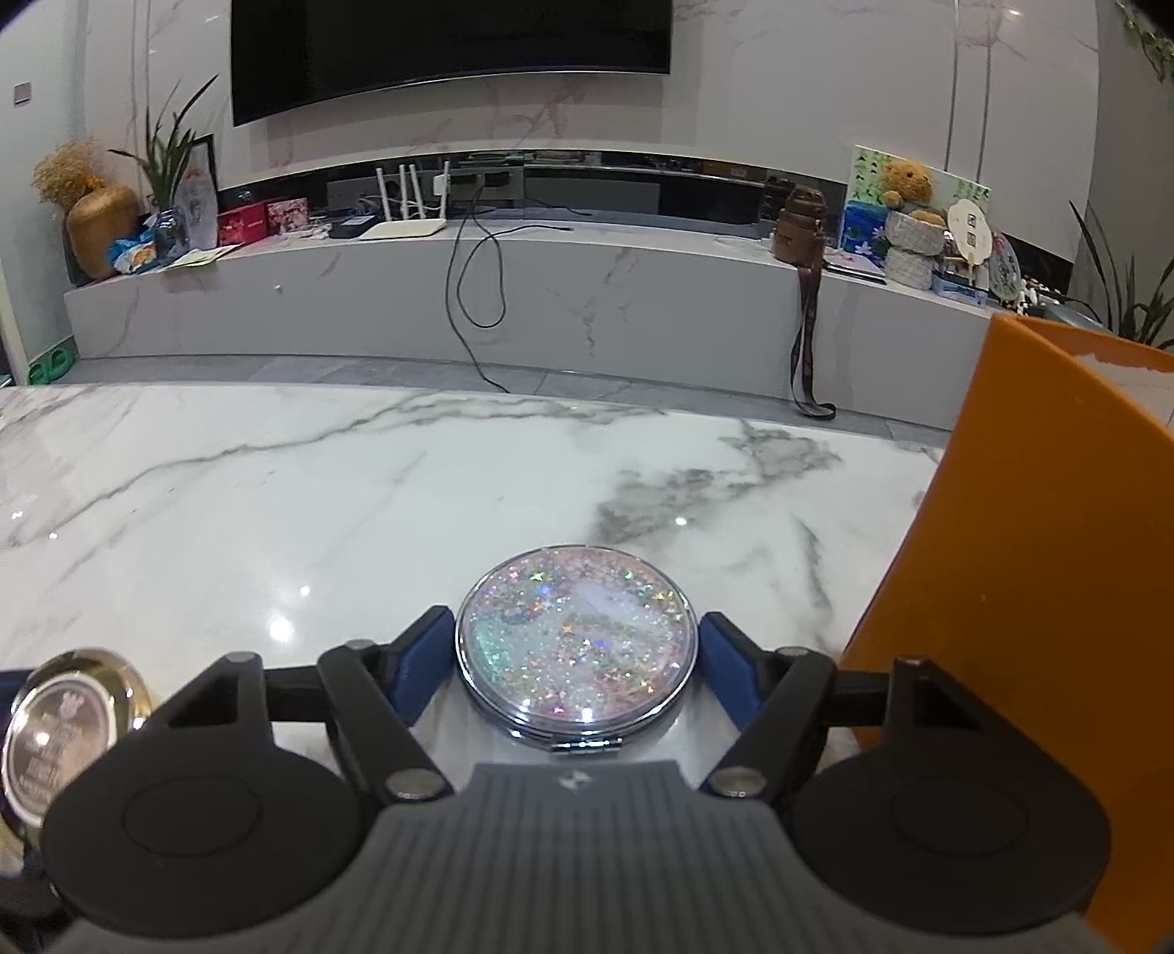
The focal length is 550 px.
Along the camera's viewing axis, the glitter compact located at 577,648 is 12.7 centimeters out.
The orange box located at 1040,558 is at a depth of 7.2 centimeters.
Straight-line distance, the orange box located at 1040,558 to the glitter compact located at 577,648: 10.3 centimeters.
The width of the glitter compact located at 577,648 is 5.8 centimeters.
